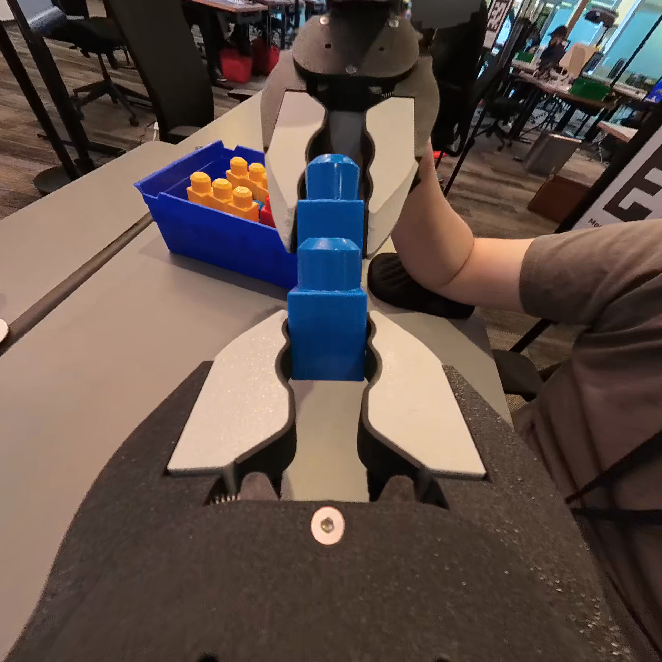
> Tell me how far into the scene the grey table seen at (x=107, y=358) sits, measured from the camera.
30.6 centimetres.
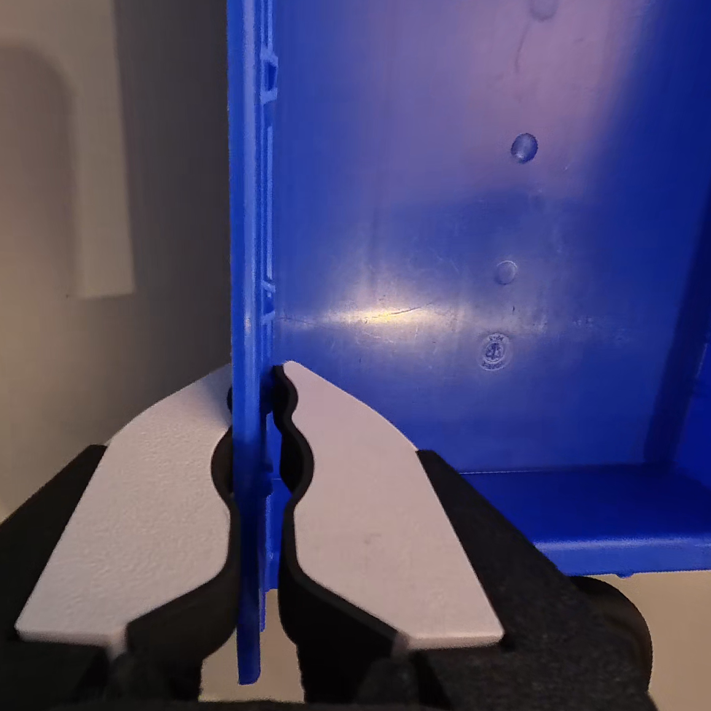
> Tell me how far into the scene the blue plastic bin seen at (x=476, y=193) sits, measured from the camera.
19.6 centimetres.
